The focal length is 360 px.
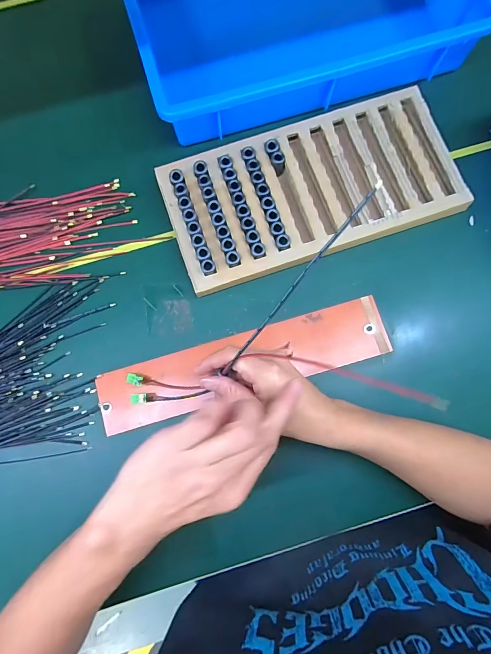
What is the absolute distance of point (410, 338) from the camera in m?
0.431

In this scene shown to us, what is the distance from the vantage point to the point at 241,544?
0.395 meters

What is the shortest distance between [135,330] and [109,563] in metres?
0.245

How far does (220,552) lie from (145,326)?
0.879 feet

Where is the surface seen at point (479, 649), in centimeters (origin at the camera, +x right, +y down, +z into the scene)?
(14.2, 19.7, 21.8)

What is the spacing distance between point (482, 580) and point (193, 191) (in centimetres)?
47.0

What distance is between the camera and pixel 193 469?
260 millimetres

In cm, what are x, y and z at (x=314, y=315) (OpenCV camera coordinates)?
(8.3, -1.4, 43.2)

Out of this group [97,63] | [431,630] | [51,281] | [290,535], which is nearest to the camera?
[431,630]

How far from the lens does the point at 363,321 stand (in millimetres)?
427

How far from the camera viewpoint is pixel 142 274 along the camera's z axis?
0.454 metres

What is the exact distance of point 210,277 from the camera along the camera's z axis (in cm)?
42.8

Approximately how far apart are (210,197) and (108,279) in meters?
0.165

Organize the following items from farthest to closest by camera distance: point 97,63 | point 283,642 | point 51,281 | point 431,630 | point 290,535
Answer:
point 97,63 > point 51,281 > point 290,535 > point 283,642 > point 431,630

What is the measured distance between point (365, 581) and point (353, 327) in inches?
9.79

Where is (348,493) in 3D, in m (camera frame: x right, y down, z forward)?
(0.115, 0.186, 0.399)

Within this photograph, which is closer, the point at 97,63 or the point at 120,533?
the point at 120,533

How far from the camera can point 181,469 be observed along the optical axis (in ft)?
0.857

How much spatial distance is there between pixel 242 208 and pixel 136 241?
144mm

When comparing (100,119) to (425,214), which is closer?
(425,214)

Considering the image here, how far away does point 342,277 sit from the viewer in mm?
444

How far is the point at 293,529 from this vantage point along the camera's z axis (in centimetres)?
40.1

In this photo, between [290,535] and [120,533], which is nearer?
[120,533]
